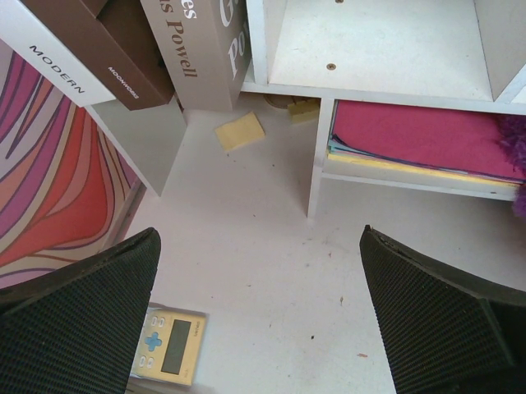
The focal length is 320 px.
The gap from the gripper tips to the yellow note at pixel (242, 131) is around 43.0 cm.
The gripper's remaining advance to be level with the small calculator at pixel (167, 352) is 2.1 cm.
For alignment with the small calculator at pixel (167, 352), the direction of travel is left.
